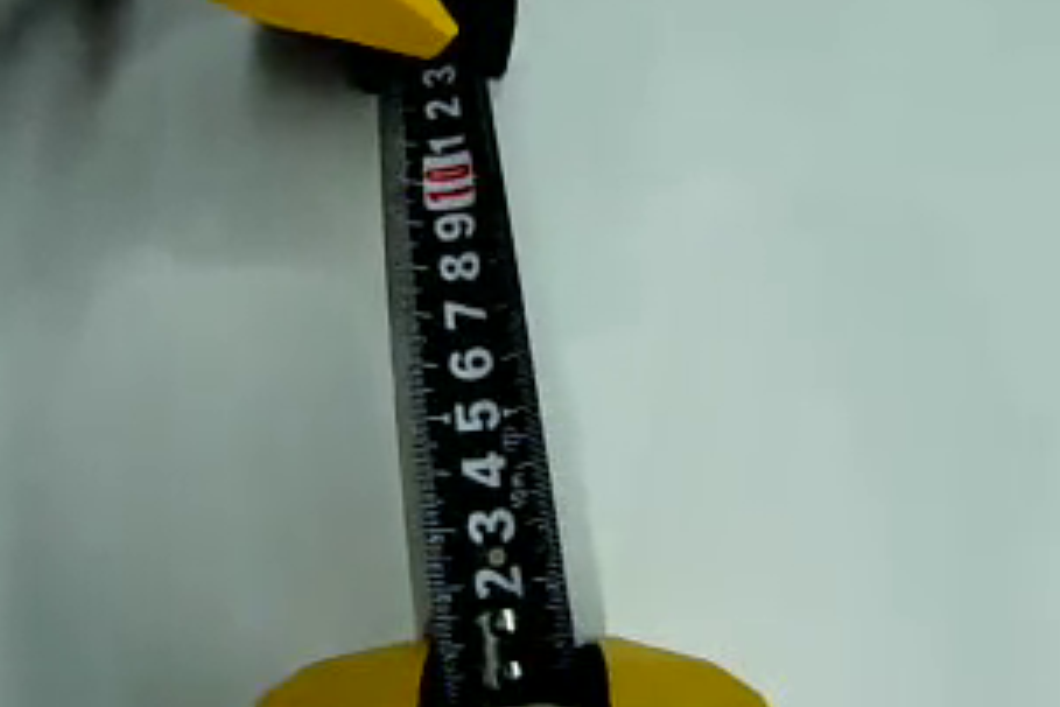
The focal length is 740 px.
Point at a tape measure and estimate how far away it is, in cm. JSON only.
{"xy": [481, 488], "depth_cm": 11.2}
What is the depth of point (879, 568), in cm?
12.9
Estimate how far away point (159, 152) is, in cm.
17.1
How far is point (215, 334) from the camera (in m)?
0.152
